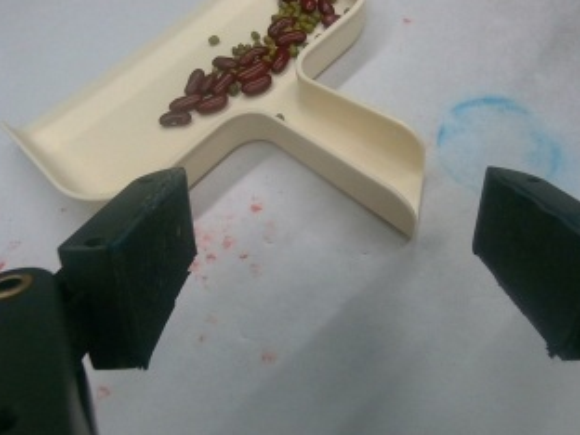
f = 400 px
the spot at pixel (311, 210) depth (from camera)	15.8cm.
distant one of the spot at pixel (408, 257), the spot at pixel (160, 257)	The spot at pixel (408, 257).
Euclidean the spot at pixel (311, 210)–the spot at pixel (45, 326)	10.7cm.
